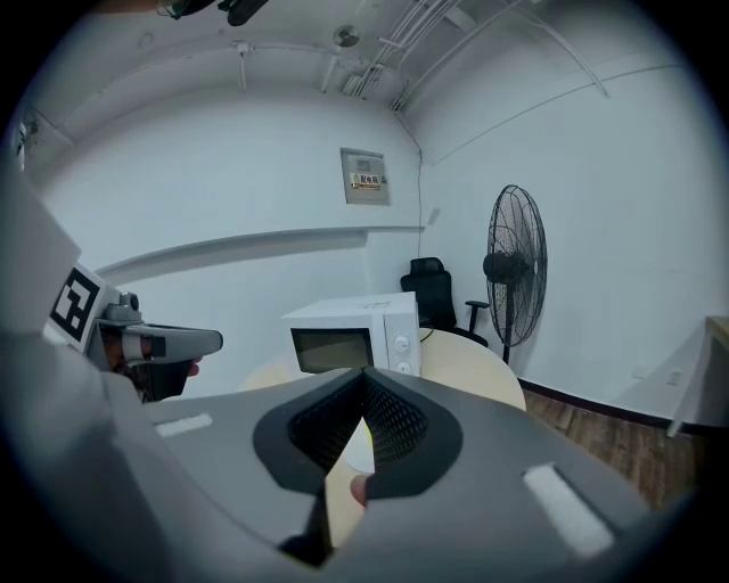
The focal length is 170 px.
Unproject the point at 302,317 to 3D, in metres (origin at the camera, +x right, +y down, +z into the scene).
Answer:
(-0.193, 0.096, 0.511)

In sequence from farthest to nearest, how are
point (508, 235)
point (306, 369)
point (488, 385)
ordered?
point (508, 235)
point (306, 369)
point (488, 385)

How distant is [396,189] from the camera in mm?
1558

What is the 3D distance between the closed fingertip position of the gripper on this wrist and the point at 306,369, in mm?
529

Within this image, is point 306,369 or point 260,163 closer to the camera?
point 306,369

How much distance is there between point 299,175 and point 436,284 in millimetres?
1522

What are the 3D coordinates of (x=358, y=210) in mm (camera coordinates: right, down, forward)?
(-57, -652, 1399)

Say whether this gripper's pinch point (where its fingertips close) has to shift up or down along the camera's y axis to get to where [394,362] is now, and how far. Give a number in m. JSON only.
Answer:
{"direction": "down", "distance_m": 0.153}

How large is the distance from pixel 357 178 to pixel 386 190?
0.308 metres

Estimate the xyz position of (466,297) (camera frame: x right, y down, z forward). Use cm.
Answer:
(94.5, 10.7, 146.6)

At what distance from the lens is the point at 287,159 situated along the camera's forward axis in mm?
1131

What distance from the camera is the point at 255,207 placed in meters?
1.072

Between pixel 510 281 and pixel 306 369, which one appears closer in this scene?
pixel 306 369

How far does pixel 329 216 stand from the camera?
1.302 m

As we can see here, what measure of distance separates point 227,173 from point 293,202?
0.581 metres

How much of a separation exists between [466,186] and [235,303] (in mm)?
2160

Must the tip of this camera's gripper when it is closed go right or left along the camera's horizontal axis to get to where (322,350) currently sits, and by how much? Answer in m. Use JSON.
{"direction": "left", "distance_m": 0.124}

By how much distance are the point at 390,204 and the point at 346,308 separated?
1.337 metres

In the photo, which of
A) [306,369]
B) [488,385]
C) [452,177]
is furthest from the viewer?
[452,177]

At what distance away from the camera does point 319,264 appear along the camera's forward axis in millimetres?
1432

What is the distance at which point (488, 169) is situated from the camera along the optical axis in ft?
3.422

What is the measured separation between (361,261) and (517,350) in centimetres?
155.3

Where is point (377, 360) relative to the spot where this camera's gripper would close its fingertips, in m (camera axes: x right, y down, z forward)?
(0.042, 0.152, 0.347)

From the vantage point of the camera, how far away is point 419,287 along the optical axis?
60.95 inches

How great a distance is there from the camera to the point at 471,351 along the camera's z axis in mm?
608

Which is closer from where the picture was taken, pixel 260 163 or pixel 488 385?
pixel 488 385

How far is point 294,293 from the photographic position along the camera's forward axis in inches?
53.28
